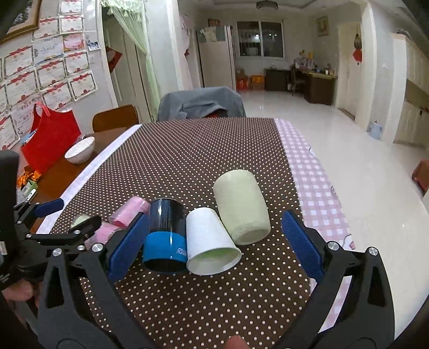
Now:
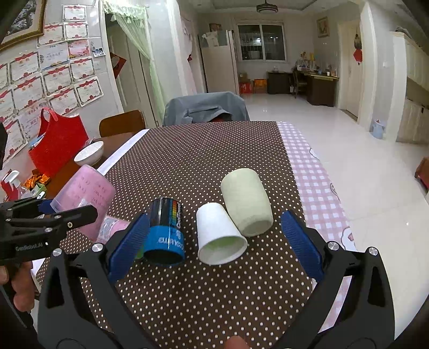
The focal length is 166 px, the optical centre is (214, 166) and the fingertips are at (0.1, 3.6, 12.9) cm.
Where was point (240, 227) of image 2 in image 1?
[235, 234]
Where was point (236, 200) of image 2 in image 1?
[230, 204]
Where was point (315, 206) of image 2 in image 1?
[315, 211]
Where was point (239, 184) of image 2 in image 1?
[233, 187]
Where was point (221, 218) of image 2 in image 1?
[213, 225]
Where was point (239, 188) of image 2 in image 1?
[234, 192]
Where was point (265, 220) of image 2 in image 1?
[261, 229]
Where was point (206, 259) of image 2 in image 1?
[196, 270]
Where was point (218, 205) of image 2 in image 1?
[210, 211]
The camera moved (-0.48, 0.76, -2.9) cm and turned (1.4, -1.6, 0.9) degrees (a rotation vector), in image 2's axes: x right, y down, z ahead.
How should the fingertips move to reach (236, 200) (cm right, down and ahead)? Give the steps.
Match in image 1: (230, 204)
Lens distortion: small
With the camera's turn undone = (230, 204) rotated by (-1.4, 1.6, -0.9) degrees = (235, 208)
Disparity in y = 208 - 200 = 8 px, too small to triangulate
Depth by eye ≈ 26.2 cm
Right of the camera = (x - centre x) × depth / focal length = (236 - 214) × 26.2 / 166 = 3.5 cm
Down from the camera = (y - centre y) × depth / focal length = (200 - 166) × 26.2 / 166 = 5.4 cm
Offset = (right, down, depth) - fingertips = (3.5, 5.4, 26.2) - (0.1, 3.6, 12.9) = (3.4, 1.8, 13.3) cm
Between the fingers? no
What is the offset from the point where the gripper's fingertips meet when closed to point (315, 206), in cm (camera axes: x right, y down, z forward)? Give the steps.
Match in image 1: (315, 211)
Lens distortion: too large to triangulate
Depth by eye ≈ 29.2 cm
Right of the camera ≈ 20.9 cm
Down from the camera ≈ 8.3 cm
Offset = (right, down, depth) - fingertips = (20.9, 8.3, 29.2) - (0.1, 3.6, 12.9) = (20.8, 4.7, 16.3) cm
Between the fingers? no
